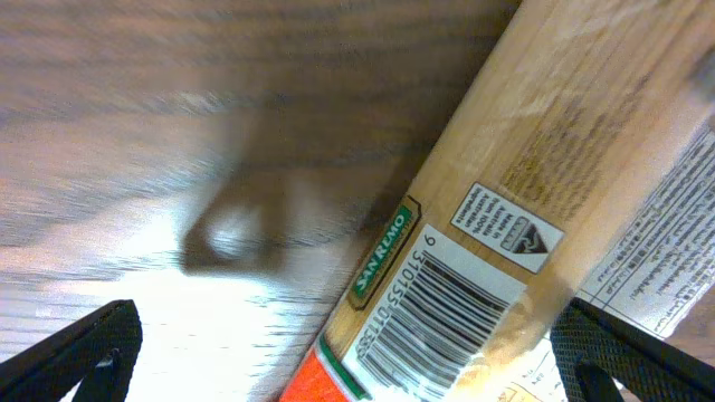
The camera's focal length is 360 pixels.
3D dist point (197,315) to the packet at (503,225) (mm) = 100
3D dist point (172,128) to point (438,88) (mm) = 79
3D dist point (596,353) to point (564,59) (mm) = 64
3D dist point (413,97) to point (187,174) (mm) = 72
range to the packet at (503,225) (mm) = 82
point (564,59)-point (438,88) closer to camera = point (564,59)
